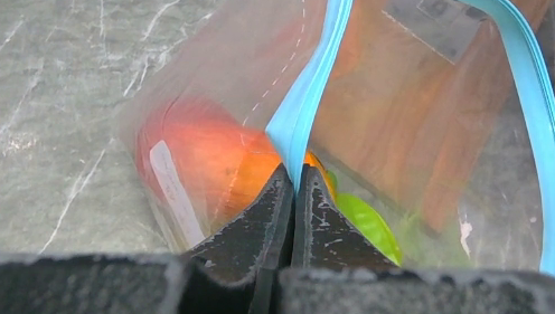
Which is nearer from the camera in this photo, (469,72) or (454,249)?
(454,249)

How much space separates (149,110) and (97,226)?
0.10m

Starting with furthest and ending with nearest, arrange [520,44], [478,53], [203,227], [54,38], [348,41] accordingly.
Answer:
[478,53], [348,41], [54,38], [203,227], [520,44]

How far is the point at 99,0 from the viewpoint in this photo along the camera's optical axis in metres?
0.42

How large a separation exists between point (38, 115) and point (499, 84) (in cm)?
43.3

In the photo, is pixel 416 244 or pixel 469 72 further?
pixel 469 72

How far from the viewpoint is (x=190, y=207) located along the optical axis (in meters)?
0.35

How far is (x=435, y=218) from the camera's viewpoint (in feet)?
1.37

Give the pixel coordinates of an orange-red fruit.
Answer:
(208,159)

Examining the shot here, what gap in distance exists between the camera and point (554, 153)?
0.18m

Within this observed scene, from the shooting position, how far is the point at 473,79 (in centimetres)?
48.4

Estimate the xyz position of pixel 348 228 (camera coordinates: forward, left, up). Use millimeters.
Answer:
(94, -14, -14)

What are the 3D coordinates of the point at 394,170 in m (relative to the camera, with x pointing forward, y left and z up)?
(0.422, -0.104, -0.012)

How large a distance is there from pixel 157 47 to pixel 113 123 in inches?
3.13

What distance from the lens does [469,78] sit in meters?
0.48

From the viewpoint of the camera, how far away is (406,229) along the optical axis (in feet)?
1.37

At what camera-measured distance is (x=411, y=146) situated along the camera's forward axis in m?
0.43

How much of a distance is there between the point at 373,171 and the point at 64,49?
27.4cm
